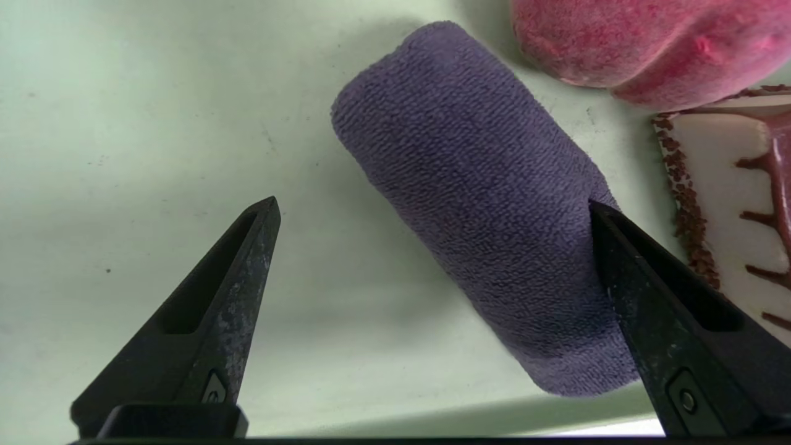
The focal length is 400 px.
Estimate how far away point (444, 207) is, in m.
0.100
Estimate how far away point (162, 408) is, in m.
0.060
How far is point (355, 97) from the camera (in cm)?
9.8
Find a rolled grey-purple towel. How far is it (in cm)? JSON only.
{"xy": [482, 203], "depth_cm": 9.9}
